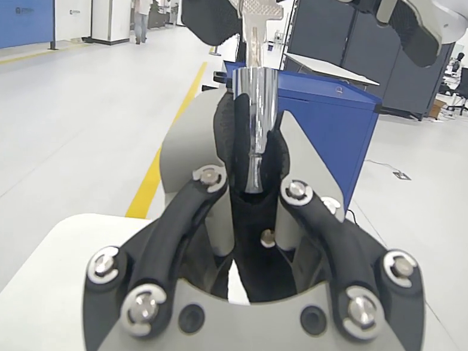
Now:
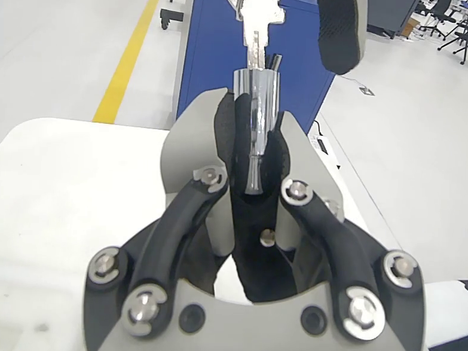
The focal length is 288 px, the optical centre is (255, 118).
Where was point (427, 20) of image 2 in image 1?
[453, 99]
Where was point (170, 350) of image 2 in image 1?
on the gripper
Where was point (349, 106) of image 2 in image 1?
[384, 192]
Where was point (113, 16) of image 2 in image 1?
[152, 115]
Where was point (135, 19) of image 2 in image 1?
[171, 117]
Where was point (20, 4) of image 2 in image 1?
[72, 108]
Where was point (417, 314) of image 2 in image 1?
on the gripper
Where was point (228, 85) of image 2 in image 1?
hidden
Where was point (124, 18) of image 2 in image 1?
[161, 117]
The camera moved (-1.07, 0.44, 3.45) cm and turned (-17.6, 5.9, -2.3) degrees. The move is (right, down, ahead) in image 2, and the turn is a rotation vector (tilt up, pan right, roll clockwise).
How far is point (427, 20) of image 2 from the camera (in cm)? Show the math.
Match in image 1: (453, 99)
Lens distortion: too large to triangulate
Depth ≈ 584.8 cm
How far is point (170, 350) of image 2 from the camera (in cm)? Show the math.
Match in image 1: it moves with the camera, so can't triangulate
Depth ≈ 5.2 cm
